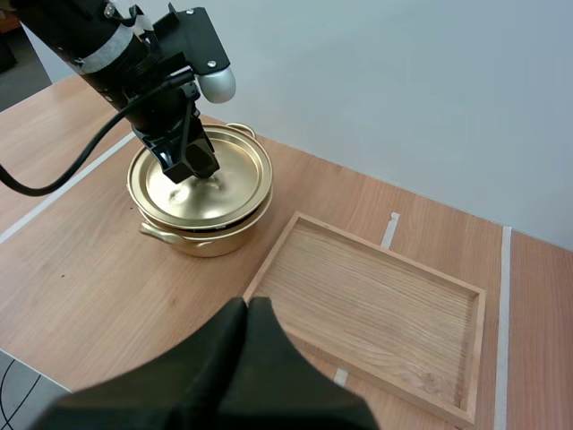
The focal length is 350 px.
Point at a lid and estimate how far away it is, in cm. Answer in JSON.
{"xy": [195, 203], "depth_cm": 40.3}
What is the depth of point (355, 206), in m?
0.52
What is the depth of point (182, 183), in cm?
41.7
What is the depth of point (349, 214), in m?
0.51
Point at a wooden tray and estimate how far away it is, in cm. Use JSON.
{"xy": [395, 322], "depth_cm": 40.3}
